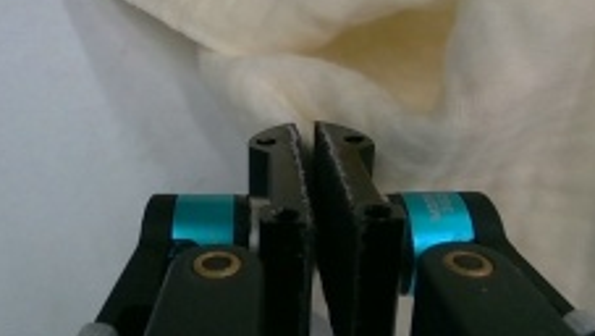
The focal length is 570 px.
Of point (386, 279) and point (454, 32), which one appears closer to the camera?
point (386, 279)

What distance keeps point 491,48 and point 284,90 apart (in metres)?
0.04

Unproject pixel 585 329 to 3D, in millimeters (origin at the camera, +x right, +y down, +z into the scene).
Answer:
(32, 18, 68)

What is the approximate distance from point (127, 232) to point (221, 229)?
1.84 inches

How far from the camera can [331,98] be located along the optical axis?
0.12m

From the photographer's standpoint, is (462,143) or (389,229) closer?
(389,229)

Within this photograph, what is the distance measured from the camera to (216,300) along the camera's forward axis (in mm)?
64

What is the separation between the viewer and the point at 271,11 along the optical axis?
0.448ft

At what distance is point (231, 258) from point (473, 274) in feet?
0.10

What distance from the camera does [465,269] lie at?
7.2 centimetres

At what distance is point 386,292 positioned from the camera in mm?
80

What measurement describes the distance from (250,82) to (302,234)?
50 millimetres

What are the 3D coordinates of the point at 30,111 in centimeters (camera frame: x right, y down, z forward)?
(-6.6, -1.4, 13.6)

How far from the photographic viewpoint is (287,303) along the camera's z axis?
3.15 inches

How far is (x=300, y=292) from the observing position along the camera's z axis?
3.14 inches

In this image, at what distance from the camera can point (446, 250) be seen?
7.5cm

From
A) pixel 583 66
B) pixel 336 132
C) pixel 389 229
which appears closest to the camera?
pixel 389 229

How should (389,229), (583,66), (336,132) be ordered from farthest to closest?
(583,66), (336,132), (389,229)

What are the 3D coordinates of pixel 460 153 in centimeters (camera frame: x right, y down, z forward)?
(3.1, -0.3, 11.2)

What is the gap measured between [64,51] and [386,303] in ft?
0.36

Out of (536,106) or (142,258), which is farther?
(536,106)

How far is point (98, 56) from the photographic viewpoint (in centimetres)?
14.3

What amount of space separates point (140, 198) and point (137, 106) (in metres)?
0.03
